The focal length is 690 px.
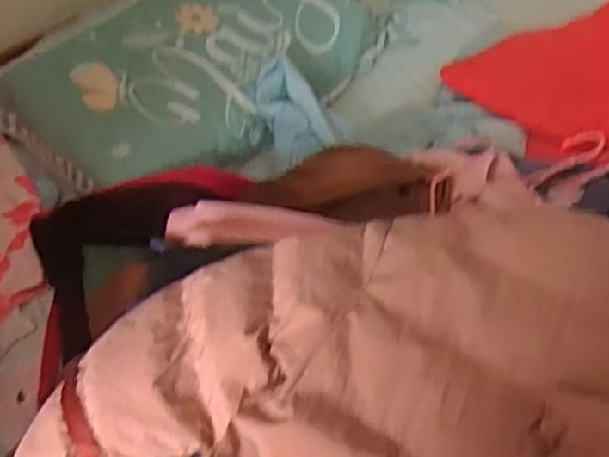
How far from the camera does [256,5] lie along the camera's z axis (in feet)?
3.966

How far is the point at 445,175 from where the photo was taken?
888 millimetres

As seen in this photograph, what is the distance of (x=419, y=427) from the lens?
1.904ft

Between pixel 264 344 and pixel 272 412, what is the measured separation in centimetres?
7.0

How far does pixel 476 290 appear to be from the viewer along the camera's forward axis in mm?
623

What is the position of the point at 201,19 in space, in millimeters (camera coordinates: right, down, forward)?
(-179, -363, 1183)

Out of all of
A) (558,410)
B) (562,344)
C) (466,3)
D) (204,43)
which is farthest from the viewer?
(466,3)

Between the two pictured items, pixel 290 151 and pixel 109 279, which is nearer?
pixel 109 279

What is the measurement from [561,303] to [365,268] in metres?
0.173

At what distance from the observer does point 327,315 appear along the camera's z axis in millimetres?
623

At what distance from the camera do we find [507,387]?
57.7 cm

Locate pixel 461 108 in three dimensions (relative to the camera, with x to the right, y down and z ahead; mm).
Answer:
(261, -199, 1157)

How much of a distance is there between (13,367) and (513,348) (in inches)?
27.26

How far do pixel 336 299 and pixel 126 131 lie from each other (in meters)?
0.584

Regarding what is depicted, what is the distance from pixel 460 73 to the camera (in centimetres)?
122.1

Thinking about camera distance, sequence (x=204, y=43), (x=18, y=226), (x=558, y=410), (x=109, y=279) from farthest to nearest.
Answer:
(x=204, y=43) → (x=18, y=226) → (x=109, y=279) → (x=558, y=410)

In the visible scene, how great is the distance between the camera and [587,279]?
612mm

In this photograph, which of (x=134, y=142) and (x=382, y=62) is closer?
(x=134, y=142)

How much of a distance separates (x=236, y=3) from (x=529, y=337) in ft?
2.770

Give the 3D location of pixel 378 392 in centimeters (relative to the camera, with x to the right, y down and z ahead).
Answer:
(6.2, 14.0, 59.5)

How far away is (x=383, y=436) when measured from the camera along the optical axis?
57.5 cm

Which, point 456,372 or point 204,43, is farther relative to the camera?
point 204,43

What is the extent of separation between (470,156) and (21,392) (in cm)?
68.5
